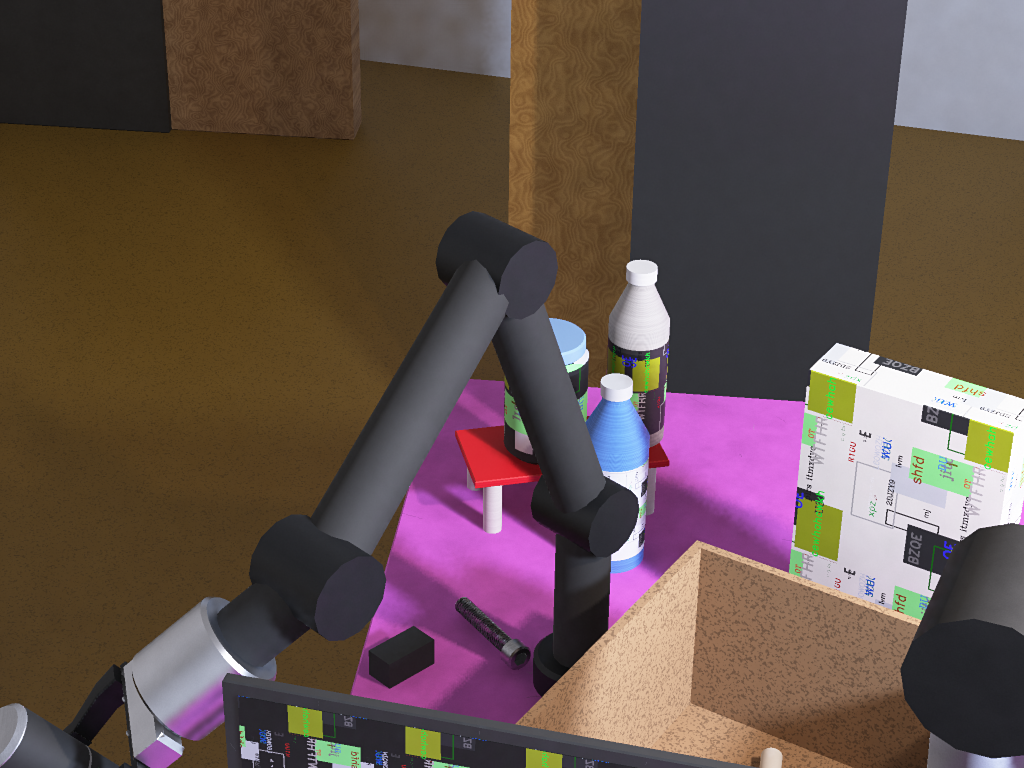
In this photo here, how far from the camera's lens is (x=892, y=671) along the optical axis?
1766 millimetres

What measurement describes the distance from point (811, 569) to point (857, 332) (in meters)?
1.08

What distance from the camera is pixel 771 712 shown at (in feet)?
6.09

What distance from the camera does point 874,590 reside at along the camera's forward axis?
1868mm

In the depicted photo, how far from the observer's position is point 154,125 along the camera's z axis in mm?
4839

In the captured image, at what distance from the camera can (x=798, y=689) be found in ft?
6.00

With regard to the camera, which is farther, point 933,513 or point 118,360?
point 118,360

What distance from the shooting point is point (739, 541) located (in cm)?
212.7

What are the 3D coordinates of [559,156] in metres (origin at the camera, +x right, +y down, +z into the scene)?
(0.071, -0.341, 3.227)

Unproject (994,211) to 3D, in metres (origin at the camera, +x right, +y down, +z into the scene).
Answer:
(1.021, -0.365, 4.557)

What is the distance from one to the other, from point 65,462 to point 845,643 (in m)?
2.16

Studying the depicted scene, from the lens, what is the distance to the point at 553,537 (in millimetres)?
2129

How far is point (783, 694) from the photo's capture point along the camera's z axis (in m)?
1.84

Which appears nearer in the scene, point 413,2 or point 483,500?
point 483,500

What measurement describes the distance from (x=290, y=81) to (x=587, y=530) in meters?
3.13

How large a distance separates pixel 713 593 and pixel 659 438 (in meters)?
0.35

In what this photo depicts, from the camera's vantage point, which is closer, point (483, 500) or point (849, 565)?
point (849, 565)
